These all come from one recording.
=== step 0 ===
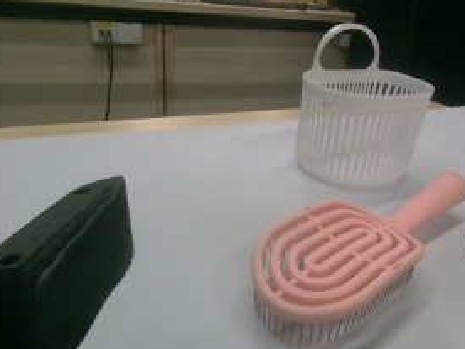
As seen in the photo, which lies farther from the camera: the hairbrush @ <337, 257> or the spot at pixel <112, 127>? Looks like the spot at pixel <112, 127>.
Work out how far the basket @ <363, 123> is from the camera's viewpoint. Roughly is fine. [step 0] Depth: 31 cm.
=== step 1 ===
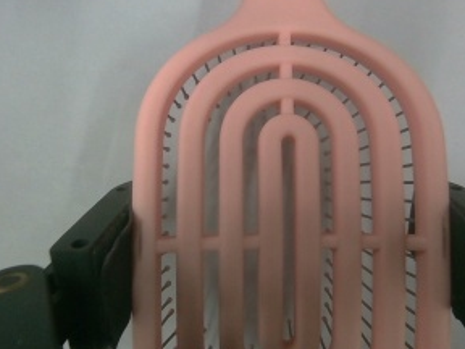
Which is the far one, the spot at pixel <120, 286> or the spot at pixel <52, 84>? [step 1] Looks like the spot at pixel <52, 84>.
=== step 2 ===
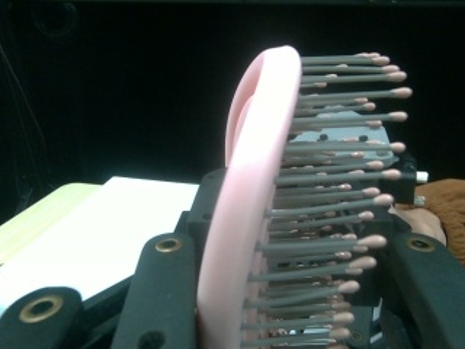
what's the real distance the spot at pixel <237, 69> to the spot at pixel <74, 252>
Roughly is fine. 93 cm or so.
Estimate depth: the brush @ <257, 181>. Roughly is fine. Roughly 6 cm from the viewpoint.
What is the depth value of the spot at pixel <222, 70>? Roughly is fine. 118 cm, roughly.
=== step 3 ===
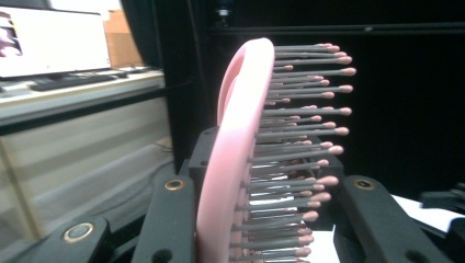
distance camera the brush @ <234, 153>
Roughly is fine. That's 6 cm.
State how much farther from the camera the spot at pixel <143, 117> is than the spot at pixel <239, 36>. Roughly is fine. The spot at pixel <143, 117> sits 28 cm further back.
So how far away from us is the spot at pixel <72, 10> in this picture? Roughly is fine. I'd estimate 139 cm.
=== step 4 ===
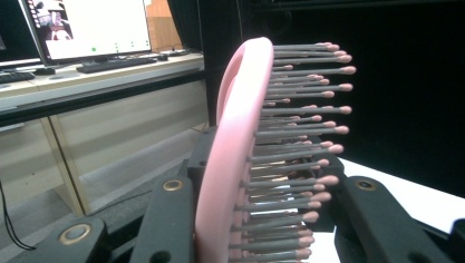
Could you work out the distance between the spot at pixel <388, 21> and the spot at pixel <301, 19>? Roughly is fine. 41 cm or so.
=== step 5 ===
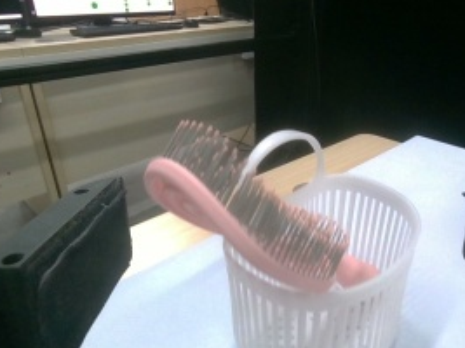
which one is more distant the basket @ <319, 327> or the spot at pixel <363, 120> My answer is the spot at pixel <363, 120>.
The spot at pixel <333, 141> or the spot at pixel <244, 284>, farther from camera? It would be the spot at pixel <333, 141>.
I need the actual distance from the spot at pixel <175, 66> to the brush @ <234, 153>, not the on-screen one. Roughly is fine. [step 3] Around 136 cm, point to point.
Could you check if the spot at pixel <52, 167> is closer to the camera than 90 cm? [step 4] Nope.
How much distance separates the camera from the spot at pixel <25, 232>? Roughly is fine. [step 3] Roughly 121 cm from the viewpoint.
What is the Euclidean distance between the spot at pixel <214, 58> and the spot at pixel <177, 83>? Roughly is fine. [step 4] It's about 29 cm.
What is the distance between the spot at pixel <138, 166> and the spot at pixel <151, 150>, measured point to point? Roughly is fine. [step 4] About 14 cm.
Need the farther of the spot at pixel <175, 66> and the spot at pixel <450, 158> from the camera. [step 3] the spot at pixel <175, 66>
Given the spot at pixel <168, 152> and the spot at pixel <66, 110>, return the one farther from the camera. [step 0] It's the spot at pixel <66, 110>.
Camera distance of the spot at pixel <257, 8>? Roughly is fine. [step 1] 8 cm or so.
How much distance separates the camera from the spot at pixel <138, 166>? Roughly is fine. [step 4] 168 cm, roughly.
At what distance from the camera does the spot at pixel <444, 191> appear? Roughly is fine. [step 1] That's 7 cm.
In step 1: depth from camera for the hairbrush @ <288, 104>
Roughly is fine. Depth: 8 cm.
